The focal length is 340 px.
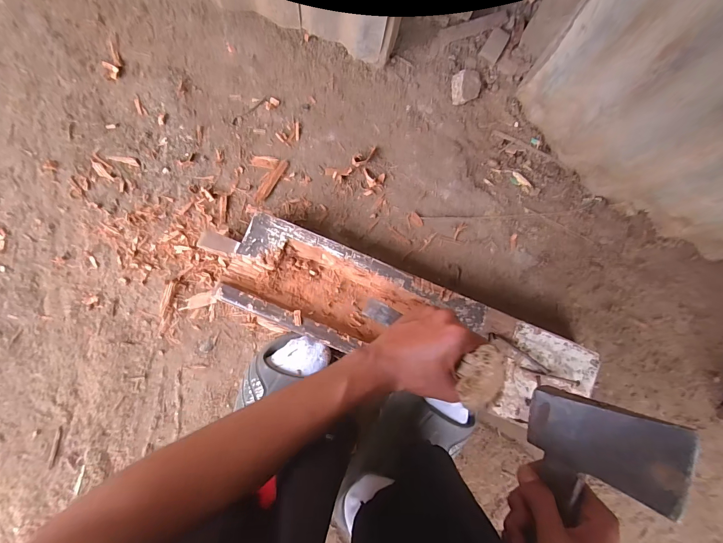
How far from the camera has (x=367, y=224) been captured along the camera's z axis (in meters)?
0.54

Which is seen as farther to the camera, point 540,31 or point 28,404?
point 540,31

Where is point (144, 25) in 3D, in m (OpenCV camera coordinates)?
(-0.335, -0.379, 0.531)

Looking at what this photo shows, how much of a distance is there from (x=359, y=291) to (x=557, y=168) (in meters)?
0.41

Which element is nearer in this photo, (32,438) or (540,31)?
(32,438)

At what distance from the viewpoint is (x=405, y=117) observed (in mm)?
563

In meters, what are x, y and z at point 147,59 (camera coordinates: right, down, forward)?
(-0.330, -0.326, 0.531)

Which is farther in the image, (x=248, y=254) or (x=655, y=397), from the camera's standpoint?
(x=655, y=397)

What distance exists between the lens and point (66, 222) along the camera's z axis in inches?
20.20

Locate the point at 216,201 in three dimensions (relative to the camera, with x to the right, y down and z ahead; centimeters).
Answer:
(-22.3, -10.8, 53.0)

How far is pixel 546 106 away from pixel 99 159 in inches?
27.25

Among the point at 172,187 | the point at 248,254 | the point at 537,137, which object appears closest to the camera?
the point at 248,254

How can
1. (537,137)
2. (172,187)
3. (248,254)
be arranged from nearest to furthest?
(248,254)
(172,187)
(537,137)

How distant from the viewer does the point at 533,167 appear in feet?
1.94

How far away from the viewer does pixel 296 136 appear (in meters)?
0.55

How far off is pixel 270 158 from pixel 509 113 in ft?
1.34

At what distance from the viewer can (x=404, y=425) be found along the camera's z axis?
44.7 centimetres

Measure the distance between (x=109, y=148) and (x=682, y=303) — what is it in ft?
3.08

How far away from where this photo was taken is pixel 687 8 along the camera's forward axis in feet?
1.10

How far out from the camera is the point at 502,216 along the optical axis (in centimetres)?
56.4

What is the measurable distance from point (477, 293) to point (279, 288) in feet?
1.01

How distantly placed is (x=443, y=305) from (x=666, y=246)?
422mm

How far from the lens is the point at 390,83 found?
1.856 ft
